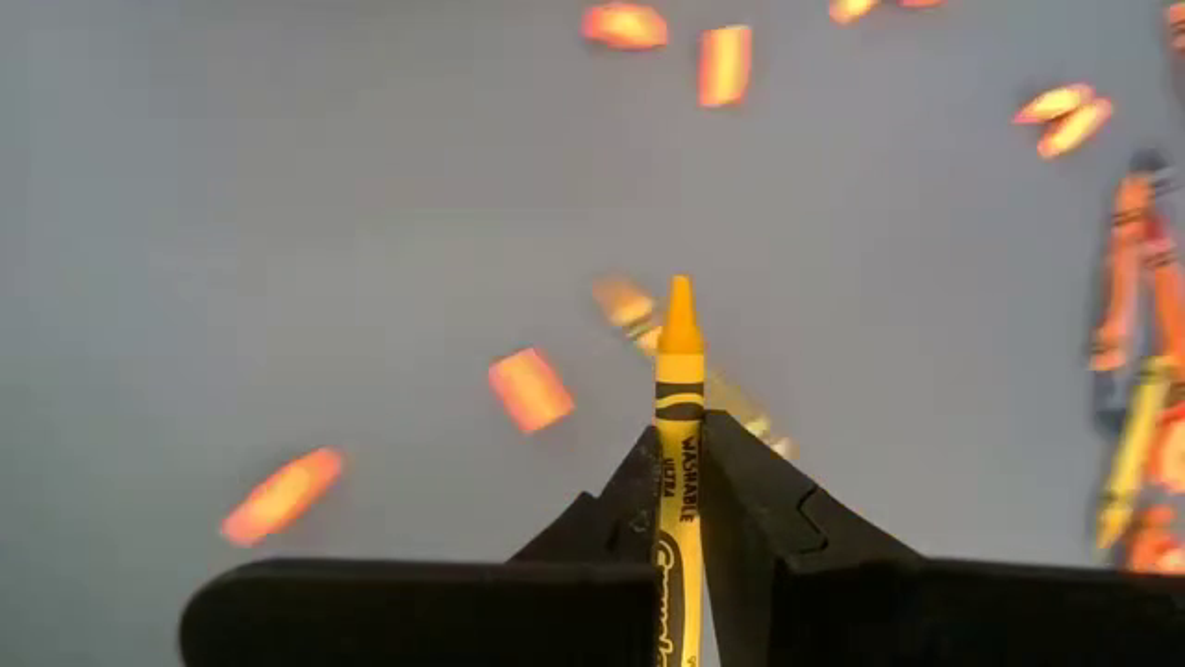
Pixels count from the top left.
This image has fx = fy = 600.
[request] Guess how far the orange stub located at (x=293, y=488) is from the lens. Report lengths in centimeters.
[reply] 17.5 cm
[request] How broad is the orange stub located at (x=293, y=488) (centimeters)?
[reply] 1.4 cm
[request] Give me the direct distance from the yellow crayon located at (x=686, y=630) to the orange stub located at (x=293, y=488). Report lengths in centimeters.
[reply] 13.2 cm
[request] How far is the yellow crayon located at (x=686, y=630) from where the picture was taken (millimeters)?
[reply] 93 mm
